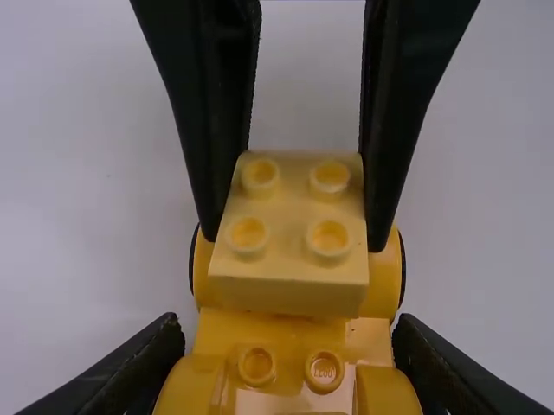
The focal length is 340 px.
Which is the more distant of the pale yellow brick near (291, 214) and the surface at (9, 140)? the surface at (9, 140)
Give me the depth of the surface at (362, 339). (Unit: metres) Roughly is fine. 0.09m
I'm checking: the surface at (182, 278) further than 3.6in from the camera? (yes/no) yes
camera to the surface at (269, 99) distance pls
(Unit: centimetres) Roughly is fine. 18cm
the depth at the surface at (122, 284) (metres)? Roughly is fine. 0.12m
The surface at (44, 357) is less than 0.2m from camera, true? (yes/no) yes
